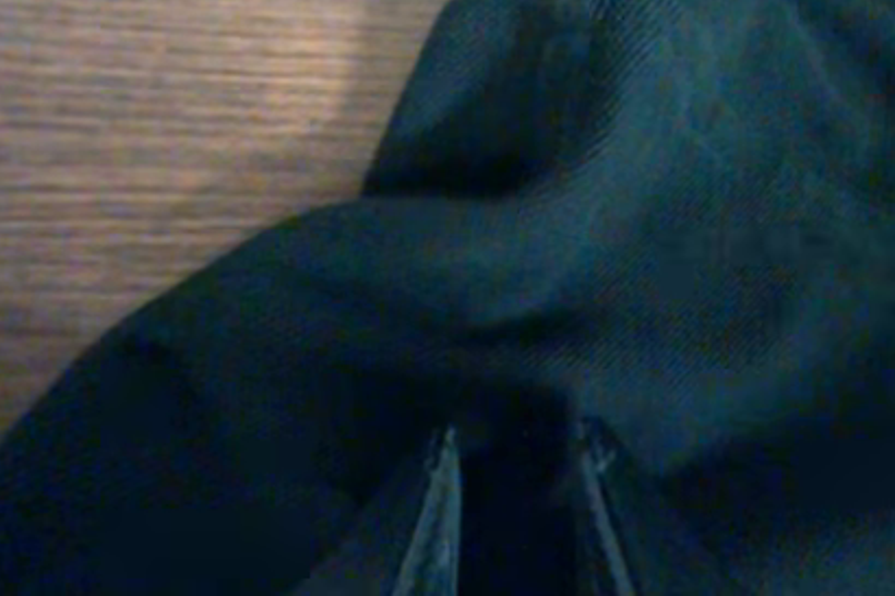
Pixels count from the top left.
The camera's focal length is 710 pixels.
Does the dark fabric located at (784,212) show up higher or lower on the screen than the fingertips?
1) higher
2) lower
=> 1
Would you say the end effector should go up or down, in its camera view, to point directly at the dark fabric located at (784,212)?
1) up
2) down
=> 1
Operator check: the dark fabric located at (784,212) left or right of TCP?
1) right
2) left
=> 1
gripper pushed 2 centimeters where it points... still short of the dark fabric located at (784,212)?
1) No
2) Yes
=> 2
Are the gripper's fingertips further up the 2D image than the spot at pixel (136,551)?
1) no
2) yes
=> 2
